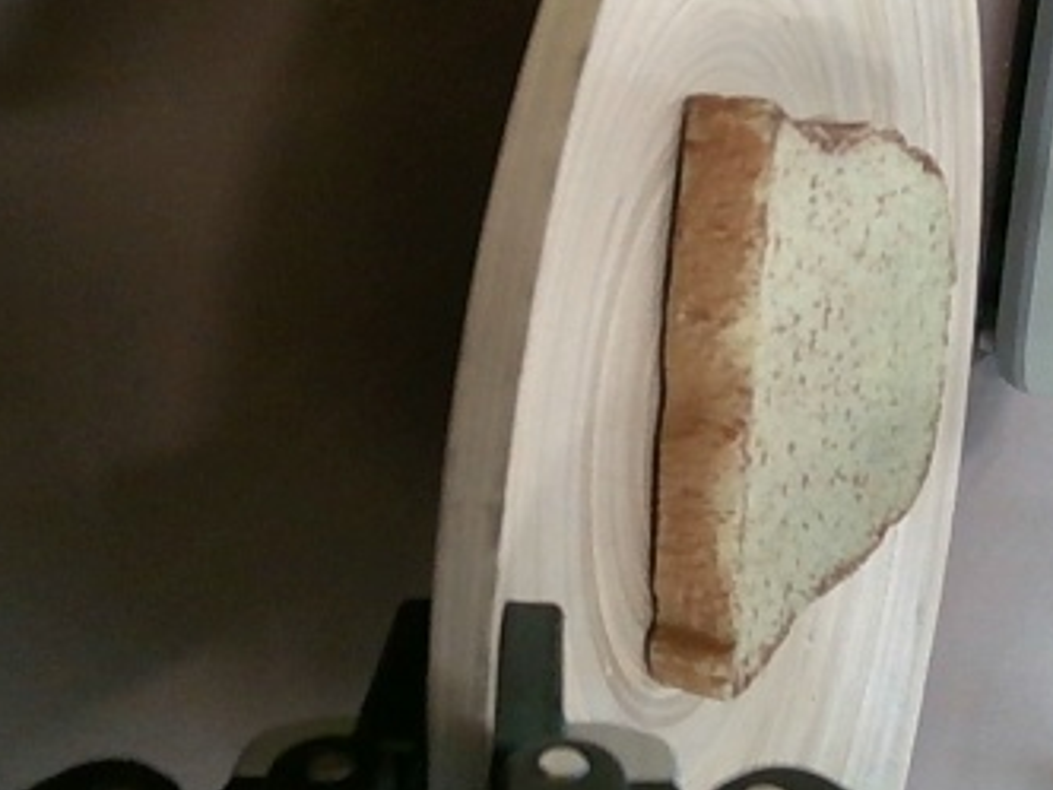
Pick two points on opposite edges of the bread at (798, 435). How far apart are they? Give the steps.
True size: about 10.6 cm
Edges: (783, 638), (823, 122)
Size in pixels = sqrt((823 - 783)^2 + (638 - 122)^2) = 518 px
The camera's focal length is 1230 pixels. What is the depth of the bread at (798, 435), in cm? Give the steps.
Distance = focal length * true size / size in pixels = 1230 * 10.6 / 518 = 25.2 cm
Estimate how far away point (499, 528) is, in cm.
13.6
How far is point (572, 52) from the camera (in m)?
0.14
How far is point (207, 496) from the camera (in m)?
0.19
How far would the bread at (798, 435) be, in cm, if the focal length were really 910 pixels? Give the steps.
Distance = focal length * true size / size in pixels = 910 * 10.6 / 518 = 18.6 cm
